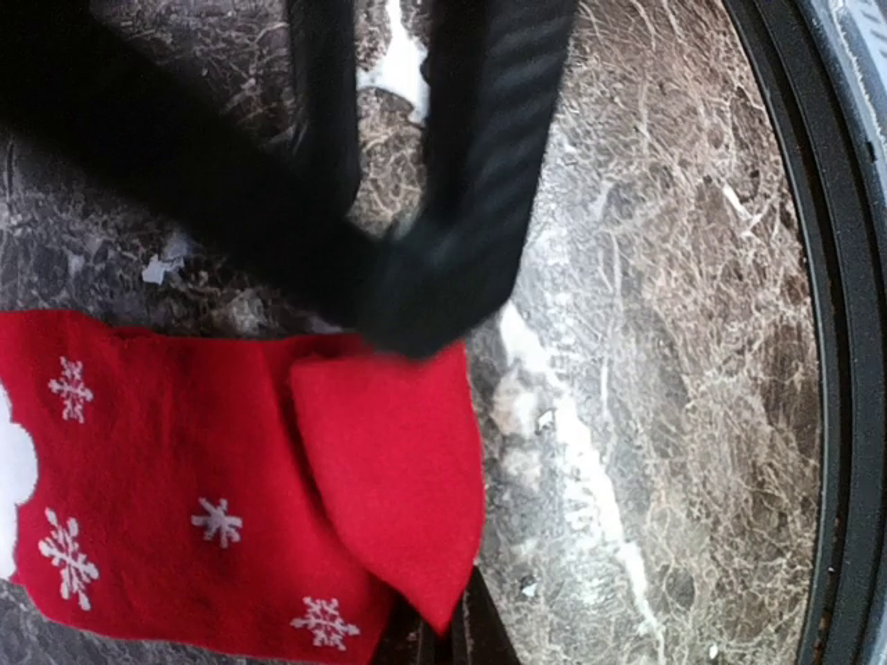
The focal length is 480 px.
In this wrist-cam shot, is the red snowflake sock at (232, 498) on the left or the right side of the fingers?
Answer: Left.
